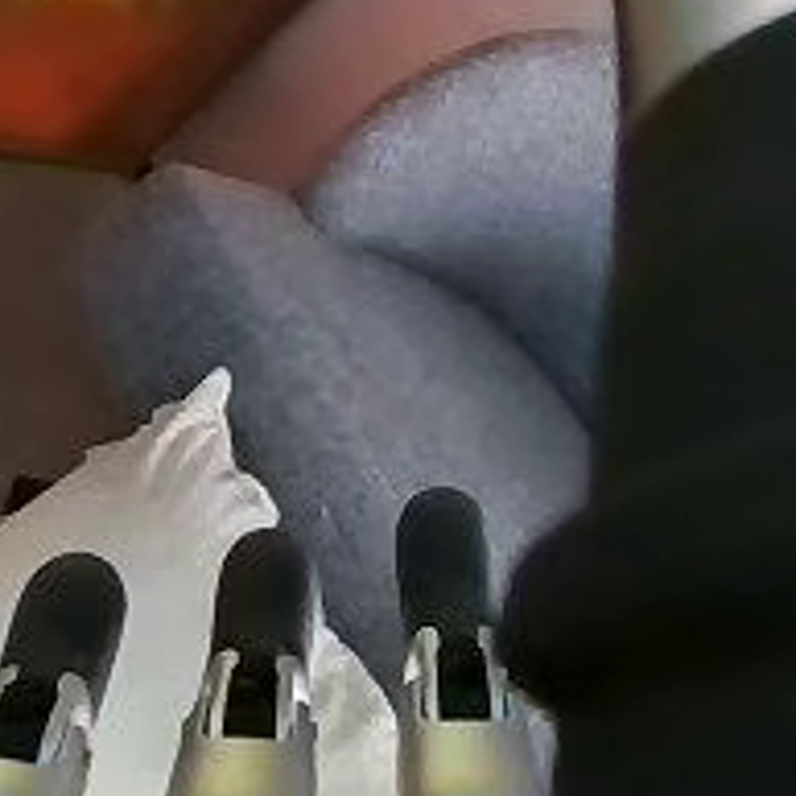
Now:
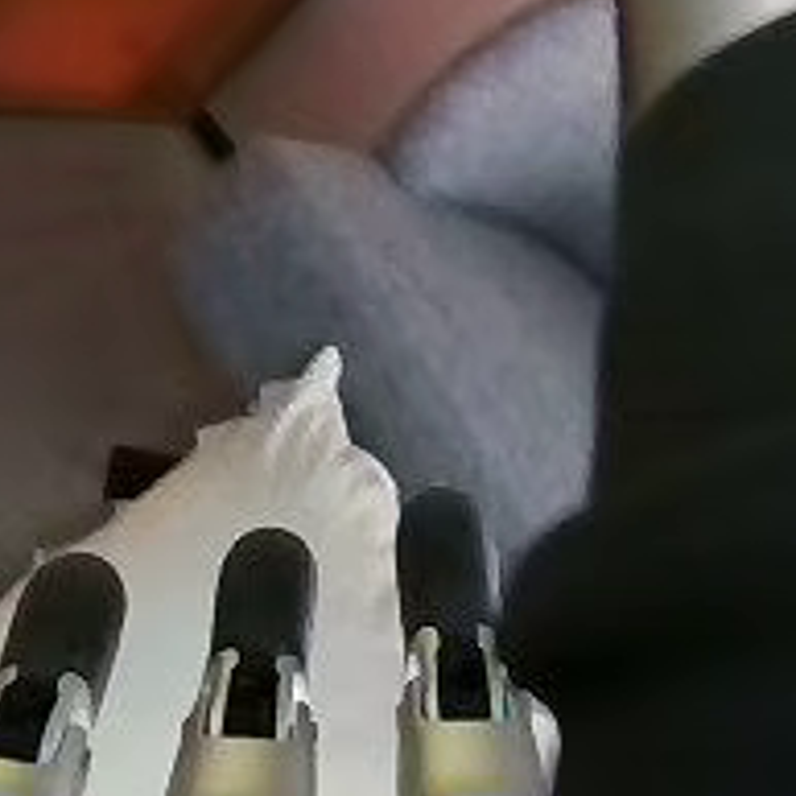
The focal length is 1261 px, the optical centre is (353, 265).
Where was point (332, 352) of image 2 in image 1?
[220, 375]
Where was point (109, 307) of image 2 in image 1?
[29, 339]
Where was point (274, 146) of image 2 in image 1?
[183, 174]
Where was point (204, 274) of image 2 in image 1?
[104, 293]
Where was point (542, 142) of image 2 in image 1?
[456, 190]
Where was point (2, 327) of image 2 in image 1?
out of view
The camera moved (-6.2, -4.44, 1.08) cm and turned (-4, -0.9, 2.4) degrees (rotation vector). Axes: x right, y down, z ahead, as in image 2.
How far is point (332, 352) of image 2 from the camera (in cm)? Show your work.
In image 1: (220, 375)
Lens distortion: small
With the camera's turn undone = (220, 375) rotated by (4, 0.9, -2.4) degrees = (243, 292)
Parallax in x = 243 - 332 = -89 px
Pixels from centre = 243 - 353 = -110 px
Depth = (focal length × move right - pixels from centre × move ahead) / parallax = (1261 × (-6.2) - (-110) × 1.08) / (-89) = (-7818.2 - (-118.8)) / (-89) = -7699.4 / (-89) = 86.5 cm
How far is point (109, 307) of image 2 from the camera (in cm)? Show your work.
In image 1: (29, 339)
Lens distortion: small
With the camera's turn undone = (29, 339) rotated by (4, 0.9, -2.4) degrees = (52, 264)
Parallax in x = 52 - 109 = -57 px
Pixels from centre = 52 - 353 = -301 px
Depth = (focal length × move right - pixels from centre × move ahead) / parallax = (1261 × (-6.2) - (-301) × 1.08) / (-57) = (-7818.2 - (-325.08)) / (-57) = -7493.12 / (-57) = 131.5 cm
